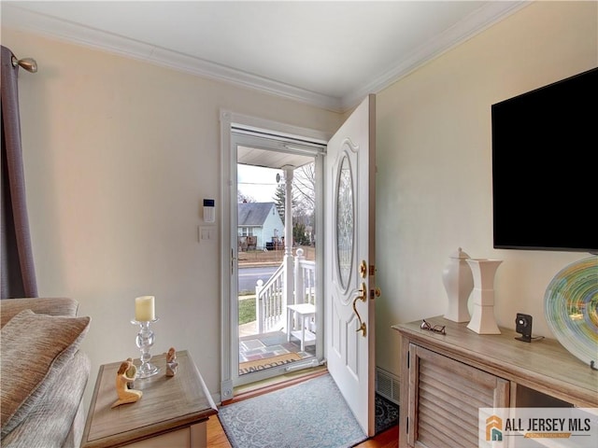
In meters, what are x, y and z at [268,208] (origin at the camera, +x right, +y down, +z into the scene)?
(-0.26, -0.13, 2.50)

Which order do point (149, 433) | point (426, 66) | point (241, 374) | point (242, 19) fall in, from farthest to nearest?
point (241, 374) → point (426, 66) → point (242, 19) → point (149, 433)

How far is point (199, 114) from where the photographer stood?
2062mm

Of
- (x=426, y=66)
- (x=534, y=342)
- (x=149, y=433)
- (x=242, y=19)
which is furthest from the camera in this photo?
(x=426, y=66)

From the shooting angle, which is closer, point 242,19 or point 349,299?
point 242,19

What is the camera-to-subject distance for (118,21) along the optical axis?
5.35 feet

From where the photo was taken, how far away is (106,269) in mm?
1778

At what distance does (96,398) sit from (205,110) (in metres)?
1.77

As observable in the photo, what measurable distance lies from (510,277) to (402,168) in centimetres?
95

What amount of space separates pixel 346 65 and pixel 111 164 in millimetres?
1691

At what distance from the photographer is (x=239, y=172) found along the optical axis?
7.74 feet

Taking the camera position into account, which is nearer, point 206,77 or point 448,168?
point 448,168

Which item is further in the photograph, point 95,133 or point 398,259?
point 398,259

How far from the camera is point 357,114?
1.81 meters

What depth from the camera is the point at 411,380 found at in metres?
1.40

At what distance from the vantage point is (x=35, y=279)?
155cm

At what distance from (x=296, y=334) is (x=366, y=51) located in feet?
7.59

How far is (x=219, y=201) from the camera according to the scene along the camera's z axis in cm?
212

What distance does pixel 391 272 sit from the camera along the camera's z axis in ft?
7.05

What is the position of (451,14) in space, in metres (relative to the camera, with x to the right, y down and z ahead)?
(0.82, -1.13, 1.57)

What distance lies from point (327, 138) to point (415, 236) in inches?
46.4

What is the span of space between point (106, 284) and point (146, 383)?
0.84 metres

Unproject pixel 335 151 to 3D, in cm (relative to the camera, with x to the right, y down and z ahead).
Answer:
(29, -57, 230)
